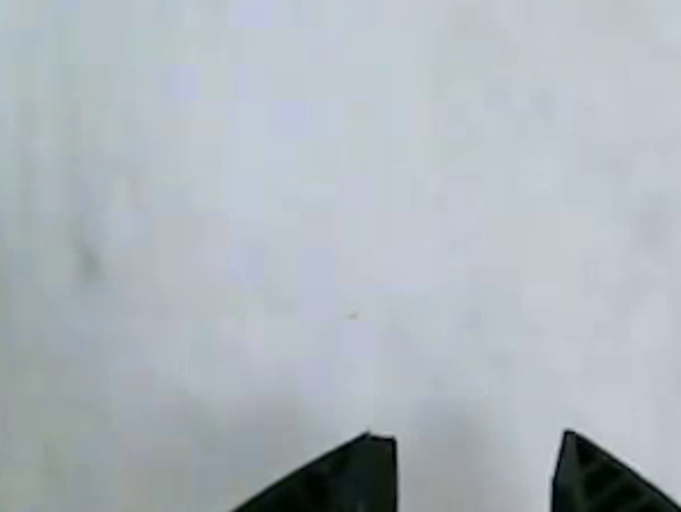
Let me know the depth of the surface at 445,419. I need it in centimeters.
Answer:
14.7 cm.
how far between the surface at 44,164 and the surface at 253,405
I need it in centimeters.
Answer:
5.7 cm.
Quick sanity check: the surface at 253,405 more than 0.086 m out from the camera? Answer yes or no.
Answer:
Yes.
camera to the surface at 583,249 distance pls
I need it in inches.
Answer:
5.8 in.
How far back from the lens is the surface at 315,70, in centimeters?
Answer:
16.8 cm.
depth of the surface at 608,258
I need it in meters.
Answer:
0.145 m.
